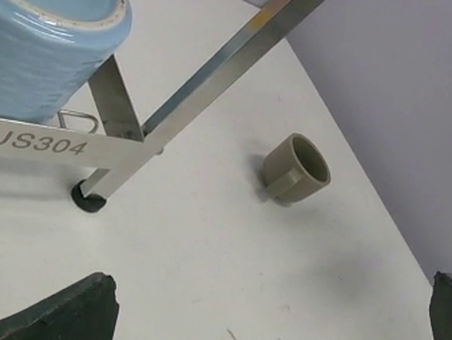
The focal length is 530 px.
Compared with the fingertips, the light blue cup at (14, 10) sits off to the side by 10 cm to the left.
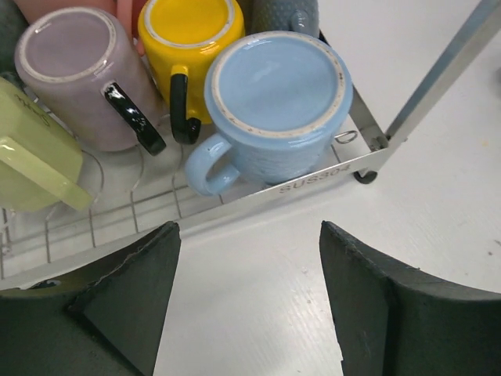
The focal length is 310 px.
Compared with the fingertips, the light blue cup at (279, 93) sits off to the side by 2 cm to the right.
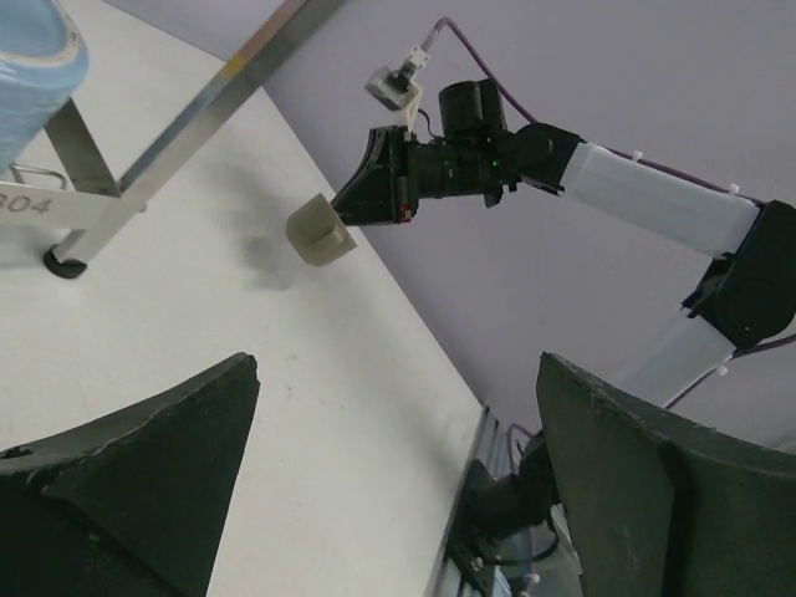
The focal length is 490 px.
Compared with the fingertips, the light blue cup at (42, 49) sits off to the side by 15 cm to the left.
